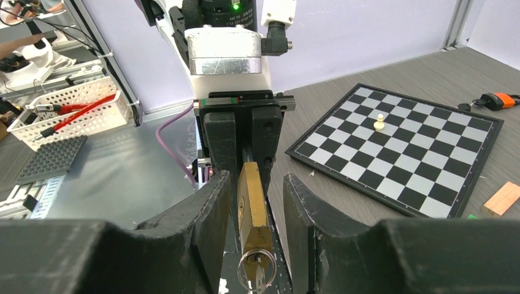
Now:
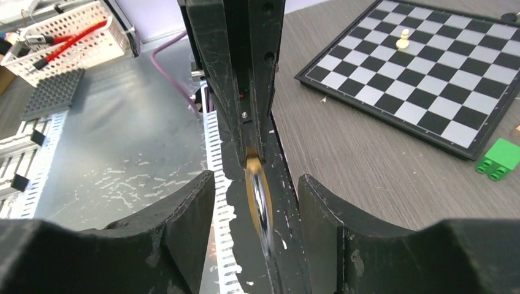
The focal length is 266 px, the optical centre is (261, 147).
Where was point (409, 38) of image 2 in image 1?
[384, 120]
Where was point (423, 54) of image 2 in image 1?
[397, 135]
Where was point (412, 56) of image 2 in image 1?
[388, 136]
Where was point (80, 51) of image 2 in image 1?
[86, 120]
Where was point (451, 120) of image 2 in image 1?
[427, 196]
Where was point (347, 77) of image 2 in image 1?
[333, 153]
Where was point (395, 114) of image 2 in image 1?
[377, 189]
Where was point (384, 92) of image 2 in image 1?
[366, 168]
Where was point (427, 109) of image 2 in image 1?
[405, 185]
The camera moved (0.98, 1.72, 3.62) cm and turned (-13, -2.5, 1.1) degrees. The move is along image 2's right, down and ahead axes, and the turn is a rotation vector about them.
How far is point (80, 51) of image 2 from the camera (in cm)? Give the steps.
Same point in image 1: (86, 120)
Lens distortion: small
With the camera's turn undone = (86, 120) rotated by (13, 2.5, -1.1) degrees = (93, 62)
Parallax in x = 93 - 80 = 13 px
Pixels from centre = 93 - 261 = -168 px
Depth = (focal length * move right - pixels from centre * move ahead) / parallax = (266 * 0.98 - (-168) * 3.62) / 13 = (260.68 - (-608.16)) / 13 = 868.84 / 13 = 66.8 cm
